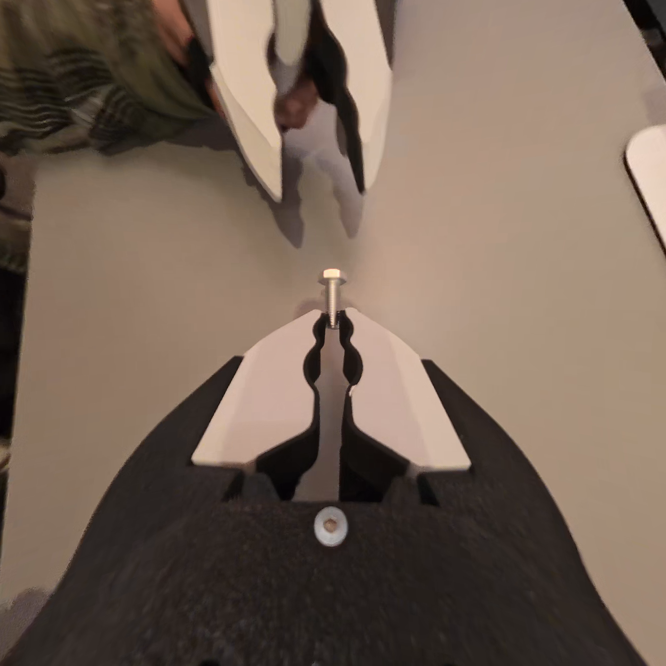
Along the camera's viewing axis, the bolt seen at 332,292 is 141 mm out.
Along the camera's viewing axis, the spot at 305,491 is 196 mm out.
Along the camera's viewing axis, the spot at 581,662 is 36 mm out.
